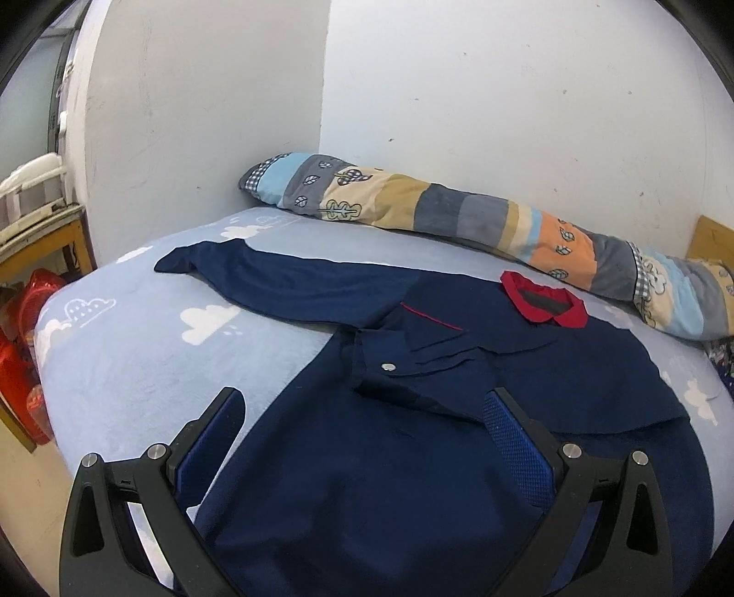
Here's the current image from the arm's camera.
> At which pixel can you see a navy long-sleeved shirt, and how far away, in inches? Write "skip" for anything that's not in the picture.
(x=367, y=459), 7.5 inches
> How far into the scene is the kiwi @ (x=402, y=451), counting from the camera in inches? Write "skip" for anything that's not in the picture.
skip
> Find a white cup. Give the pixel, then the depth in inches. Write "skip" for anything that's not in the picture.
skip
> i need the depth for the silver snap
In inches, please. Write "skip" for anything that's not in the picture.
Roughly 11.1 inches from the viewpoint.
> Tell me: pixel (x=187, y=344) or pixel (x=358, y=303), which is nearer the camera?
Pixel (x=187, y=344) is nearer.
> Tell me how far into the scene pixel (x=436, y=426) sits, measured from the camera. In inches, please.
8.8 inches from the camera.
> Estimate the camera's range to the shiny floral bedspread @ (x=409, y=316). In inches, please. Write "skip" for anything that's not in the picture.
skip
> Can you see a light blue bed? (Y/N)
Y.
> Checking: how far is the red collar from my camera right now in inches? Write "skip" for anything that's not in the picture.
Estimated at 16.3 inches.
